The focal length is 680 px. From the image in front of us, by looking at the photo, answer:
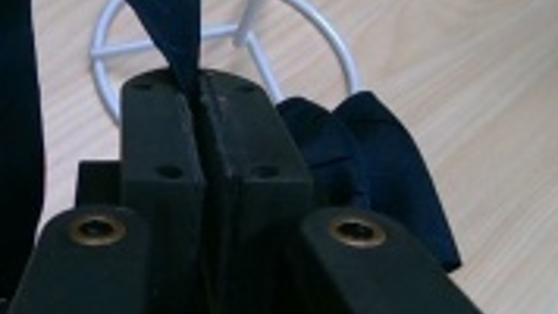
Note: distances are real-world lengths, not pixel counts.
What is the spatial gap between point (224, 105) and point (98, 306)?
0.051 m

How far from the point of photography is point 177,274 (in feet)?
0.282

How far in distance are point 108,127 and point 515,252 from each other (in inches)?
7.83

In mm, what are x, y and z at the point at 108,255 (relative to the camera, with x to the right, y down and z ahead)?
(-18, 11, 71)

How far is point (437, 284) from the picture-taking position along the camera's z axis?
0.072 m

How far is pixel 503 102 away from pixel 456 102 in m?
0.029

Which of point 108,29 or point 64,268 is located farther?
point 108,29

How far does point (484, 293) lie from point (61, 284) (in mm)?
288

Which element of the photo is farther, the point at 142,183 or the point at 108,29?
the point at 108,29

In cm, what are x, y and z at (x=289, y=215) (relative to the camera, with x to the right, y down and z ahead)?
(0.1, 0.7, 8.7)

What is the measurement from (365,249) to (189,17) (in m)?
0.058

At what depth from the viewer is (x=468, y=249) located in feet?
1.109

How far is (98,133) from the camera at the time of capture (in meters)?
0.300

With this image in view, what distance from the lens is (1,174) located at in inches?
4.71

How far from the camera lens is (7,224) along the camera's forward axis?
12.3 centimetres

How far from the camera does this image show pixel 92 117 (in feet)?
0.992

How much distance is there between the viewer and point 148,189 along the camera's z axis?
8.4 centimetres

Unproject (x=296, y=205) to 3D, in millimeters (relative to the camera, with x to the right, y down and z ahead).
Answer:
(2, 6, 87)

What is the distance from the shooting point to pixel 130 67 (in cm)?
32.3

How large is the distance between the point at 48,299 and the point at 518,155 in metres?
0.349
